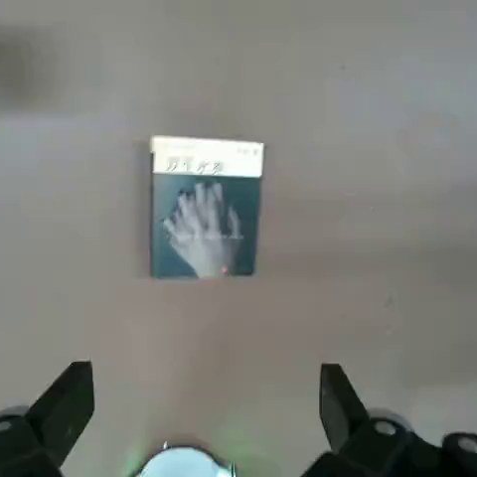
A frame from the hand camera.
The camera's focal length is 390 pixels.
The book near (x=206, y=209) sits 17.4 inches from the gripper's fingertips.
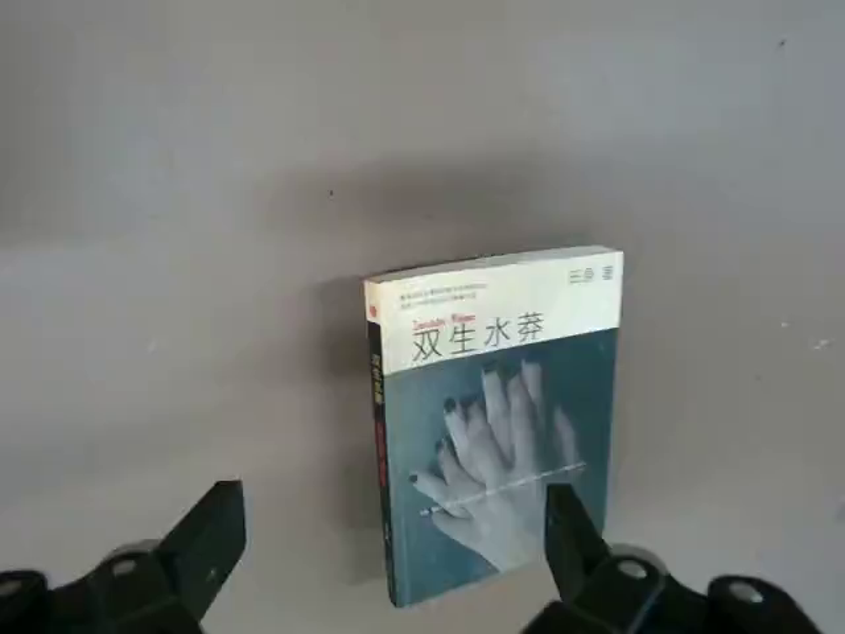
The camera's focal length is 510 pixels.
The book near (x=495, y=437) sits 6.8 inches from the gripper's fingertips.
